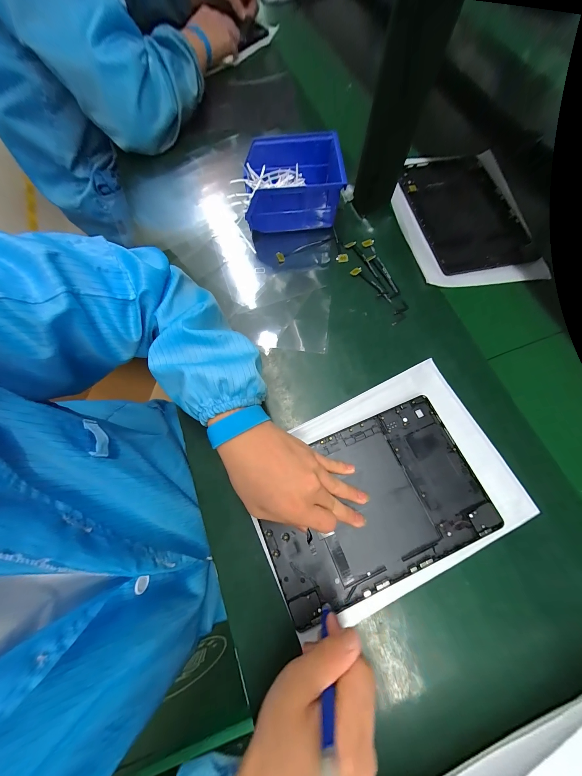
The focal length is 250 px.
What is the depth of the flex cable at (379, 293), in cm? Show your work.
Endpoints: (356, 266), (402, 319)
Real size: about 9.7 cm
Size in pixels = sqrt((402 - 356)^2 + (319 - 266)^2) = 70 px
Distance = focal length * real size / size in pixels = 250 * 9.7 / 70 = 34.6 cm
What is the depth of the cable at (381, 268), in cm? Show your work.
Endpoints: (365, 240), (393, 296)
Real size: about 9.2 cm
Size in pixels = sqrt((393 - 365)^2 + (296 - 240)^2) = 63 px
Distance = focal length * real size / size in pixels = 250 * 9.2 / 63 = 36.5 cm
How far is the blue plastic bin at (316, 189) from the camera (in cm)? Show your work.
Endpoints: (244, 173), (345, 173)
Real size: about 14.8 cm
Size in pixels = 345 - 244 = 101 px
Distance = focal length * real size / size in pixels = 250 * 14.8 / 101 = 36.6 cm
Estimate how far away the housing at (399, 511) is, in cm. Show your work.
Endpoints: (270, 557), (463, 455)
Real size: about 23.7 cm
Size in pixels = sqrt((463 - 270)^2 + (557 - 455)^2) = 218 px
Distance = focal length * real size / size in pixels = 250 * 23.7 / 218 = 27.2 cm
